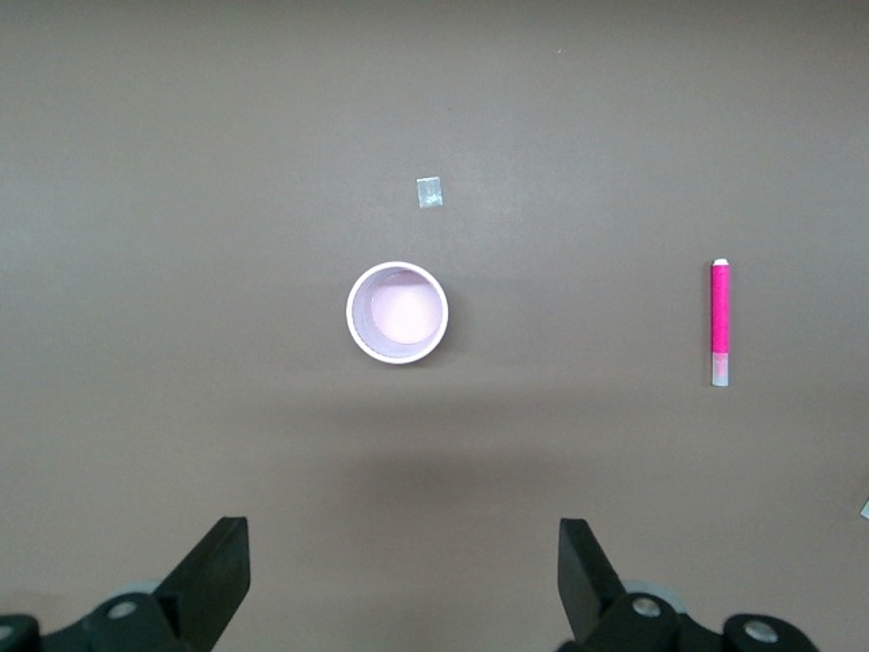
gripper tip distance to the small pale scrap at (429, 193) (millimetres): 418
